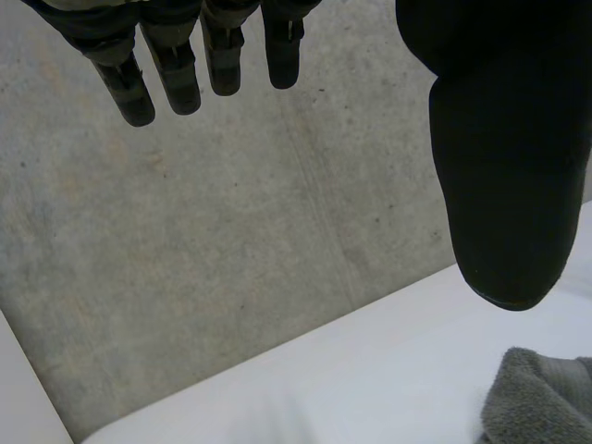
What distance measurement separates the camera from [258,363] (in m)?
0.656

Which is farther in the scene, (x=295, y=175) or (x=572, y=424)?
(x=295, y=175)

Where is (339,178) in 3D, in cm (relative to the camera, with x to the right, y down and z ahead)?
(8.3, -8.9, 70.0)

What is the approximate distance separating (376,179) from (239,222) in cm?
28.1

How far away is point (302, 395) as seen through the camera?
52.3 centimetres

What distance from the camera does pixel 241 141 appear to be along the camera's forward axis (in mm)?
652

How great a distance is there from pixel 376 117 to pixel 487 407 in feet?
1.757

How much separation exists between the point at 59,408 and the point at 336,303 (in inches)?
20.68

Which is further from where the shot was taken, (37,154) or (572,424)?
(37,154)

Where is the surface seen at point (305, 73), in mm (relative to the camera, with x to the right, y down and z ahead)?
(16, -278, 664)

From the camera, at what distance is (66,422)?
2.061 feet

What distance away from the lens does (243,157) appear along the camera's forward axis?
0.655m

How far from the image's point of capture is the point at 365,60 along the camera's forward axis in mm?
686

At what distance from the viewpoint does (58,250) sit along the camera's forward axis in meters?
0.603

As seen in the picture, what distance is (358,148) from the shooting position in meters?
0.702

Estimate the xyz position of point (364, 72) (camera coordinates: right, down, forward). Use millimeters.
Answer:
(129, -290, 688)

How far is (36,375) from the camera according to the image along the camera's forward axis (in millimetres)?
613

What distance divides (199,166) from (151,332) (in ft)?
1.016

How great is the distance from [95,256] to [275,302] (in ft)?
1.070

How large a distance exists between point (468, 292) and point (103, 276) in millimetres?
635

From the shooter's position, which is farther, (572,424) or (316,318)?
(316,318)
